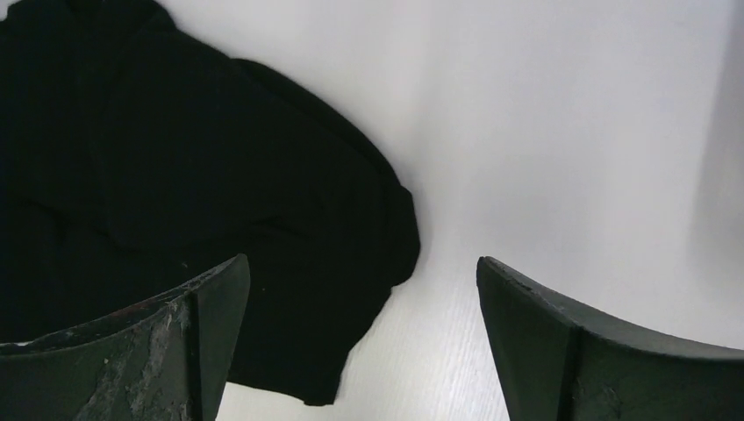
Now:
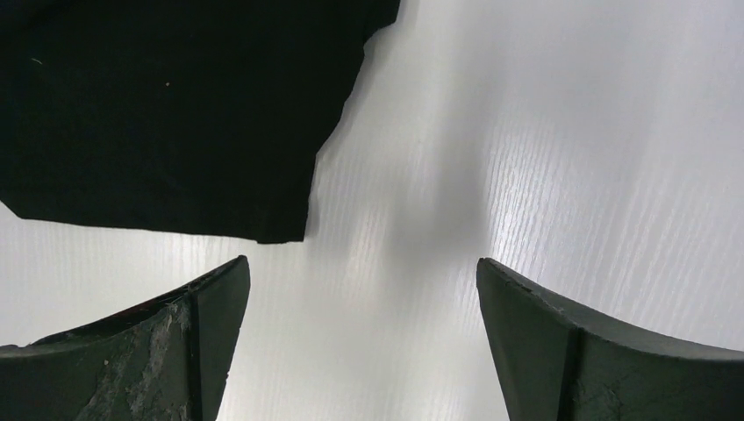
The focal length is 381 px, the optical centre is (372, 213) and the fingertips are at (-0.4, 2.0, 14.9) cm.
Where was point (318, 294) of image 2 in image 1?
out of view
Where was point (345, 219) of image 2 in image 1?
[364, 394]
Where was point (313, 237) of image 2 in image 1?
[340, 403]
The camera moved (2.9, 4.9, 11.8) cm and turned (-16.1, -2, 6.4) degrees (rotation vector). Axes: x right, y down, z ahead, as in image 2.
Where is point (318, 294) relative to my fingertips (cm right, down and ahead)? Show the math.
Same point in image 1: out of view, so can't triangulate
Depth: about 20.9 cm
Right of the camera = (x - centre x) * depth / focal length = (318 - 372) * 20.9 / 381 = -3.0 cm
Down from the camera = (y - centre y) * depth / focal length = (294 - 213) * 20.9 / 381 = 4.4 cm
From the fingertips = (right, down, depth) - fingertips = (-3.0, 4.4, 20.9) - (-0.4, 2.0, 14.9) = (-2.6, 2.4, 6.0) cm
Between the fingers? no
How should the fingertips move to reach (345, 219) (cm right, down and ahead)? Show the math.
Same point in image 1: (364, 394)
Lens distortion: small
With the camera's turn undone = (364, 394) rotated by (16.1, 2, -6.4) degrees = (390, 275)
Parallax in y = 275 - 219 = 56 px
Pixels from centre = 275 - 213 = 62 px
Depth = (focal length * move down - pixels from centre * move ahead) / parallax = (381 * 4.9 - 62 * 11.8) / 56 = (1866.9 - 731.6) / 56 = 1135.3 / 56 = 20.3 cm
Right of the camera = (x - centre x) * depth / focal length = (345 - 372) * 20.3 / 381 = -1.4 cm
Down from the camera = (y - centre y) * depth / focal length = (219 - 213) * 20.3 / 381 = 0.3 cm
From the fingertips = (right, down, depth) - fingertips = (-1.4, 0.3, 20.3) - (-0.4, 2.0, 14.9) = (-1.0, -1.7, 5.4) cm
Between the fingers? no
